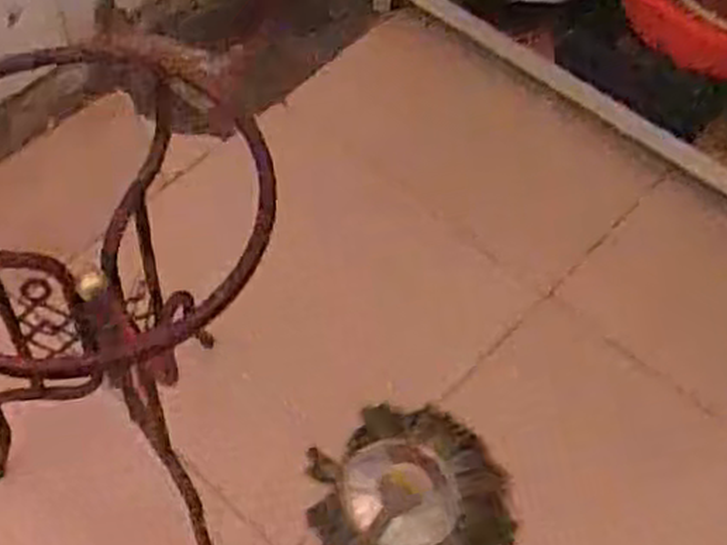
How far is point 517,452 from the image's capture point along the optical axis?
64.89 inches

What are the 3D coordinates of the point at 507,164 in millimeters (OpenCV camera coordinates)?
(258, -197, 1816)

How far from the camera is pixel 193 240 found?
65.16 inches

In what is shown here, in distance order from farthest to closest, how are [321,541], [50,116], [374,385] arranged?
[374,385] → [50,116] → [321,541]

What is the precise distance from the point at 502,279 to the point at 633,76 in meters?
0.401

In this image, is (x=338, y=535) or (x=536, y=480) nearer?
(x=338, y=535)

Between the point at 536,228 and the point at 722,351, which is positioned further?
the point at 536,228

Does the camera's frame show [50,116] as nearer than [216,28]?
Yes

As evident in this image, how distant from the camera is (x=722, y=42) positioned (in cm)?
158.6

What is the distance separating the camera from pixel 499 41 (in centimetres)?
177.2

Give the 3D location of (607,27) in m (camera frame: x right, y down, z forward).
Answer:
(0.399, -0.405, 1.674)

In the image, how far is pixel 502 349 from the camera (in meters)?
1.731

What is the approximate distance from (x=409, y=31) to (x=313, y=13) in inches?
7.55

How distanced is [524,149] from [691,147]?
0.276 metres

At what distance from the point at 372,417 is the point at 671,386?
1.633ft

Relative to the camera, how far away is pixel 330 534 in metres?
1.363

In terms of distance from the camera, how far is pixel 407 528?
4.245ft

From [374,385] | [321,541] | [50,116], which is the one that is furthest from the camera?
[374,385]

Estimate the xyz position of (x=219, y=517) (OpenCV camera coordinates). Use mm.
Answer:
(-206, 349, 1371)

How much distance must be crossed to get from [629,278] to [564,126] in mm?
291

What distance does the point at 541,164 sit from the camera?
179.2cm

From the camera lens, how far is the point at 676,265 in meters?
1.672

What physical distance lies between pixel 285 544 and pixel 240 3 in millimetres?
1044
